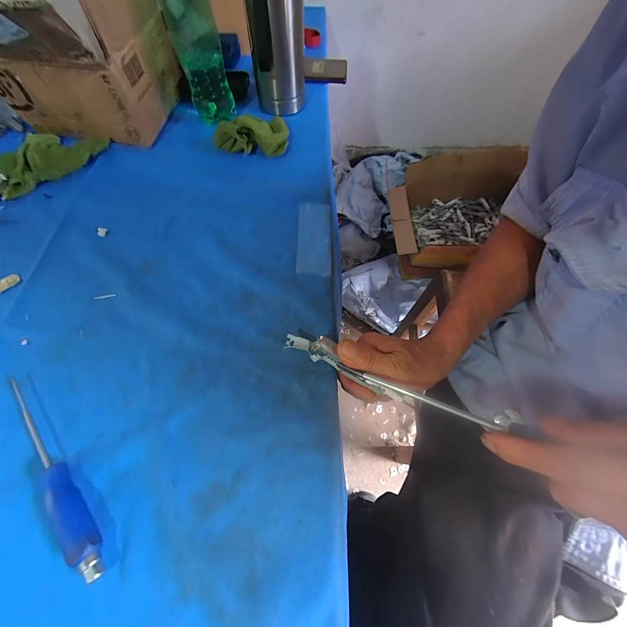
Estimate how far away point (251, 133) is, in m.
0.395
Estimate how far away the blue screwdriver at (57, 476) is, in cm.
22.6
